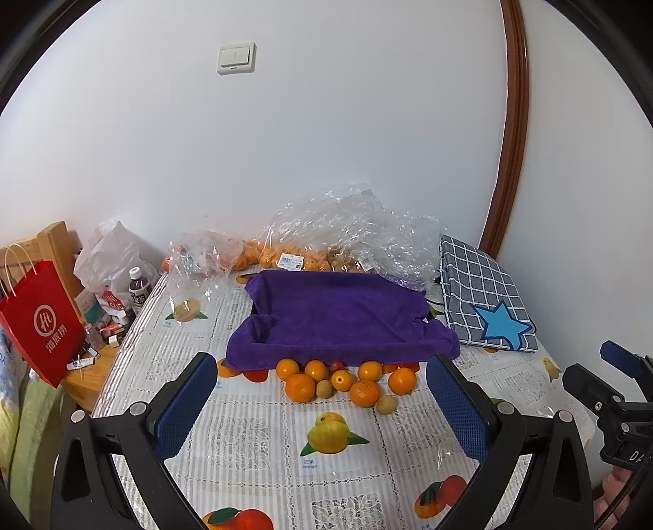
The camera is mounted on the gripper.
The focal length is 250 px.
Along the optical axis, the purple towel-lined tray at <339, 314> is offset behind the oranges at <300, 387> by 0.17 m.
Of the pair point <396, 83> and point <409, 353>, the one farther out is point <396, 83>.
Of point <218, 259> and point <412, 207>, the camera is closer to point <218, 259>.
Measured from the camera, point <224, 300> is 0.48 m away.
